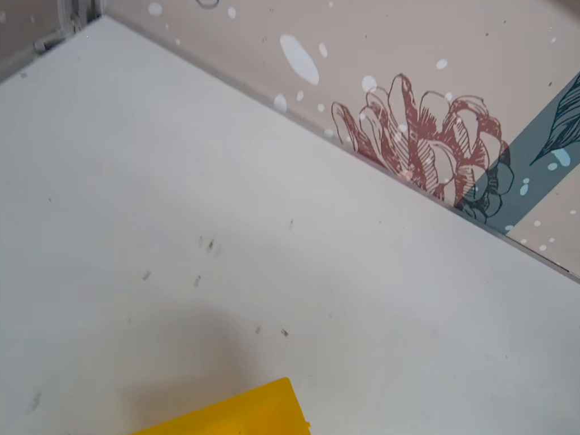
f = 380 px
1. Quick one: depth of pixel column 273, row 374 in mm?
294 millimetres
2. From the camera, how far is pixel column 549, row 13 in mm?
399 millimetres
3. Is pixel column 15, row 48 further away from the camera than pixel column 231, row 269? Answer yes or no.
Yes
